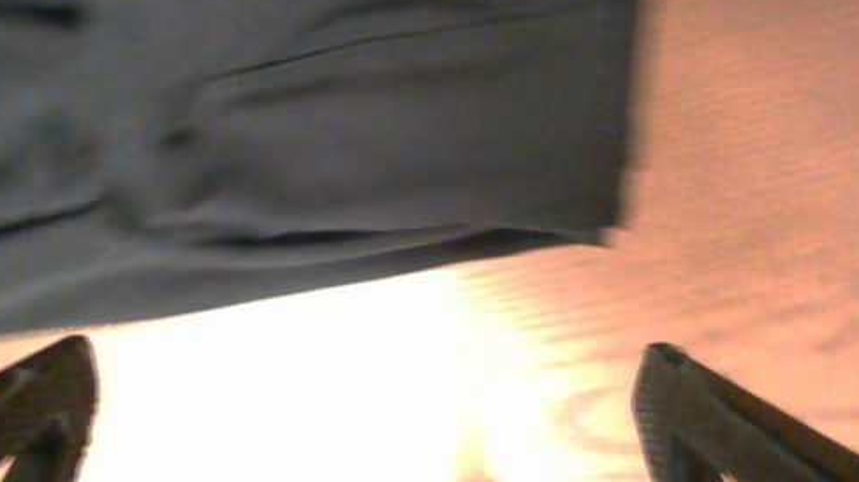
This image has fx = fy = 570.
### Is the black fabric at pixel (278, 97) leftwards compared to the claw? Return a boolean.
True

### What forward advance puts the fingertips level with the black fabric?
13.9cm

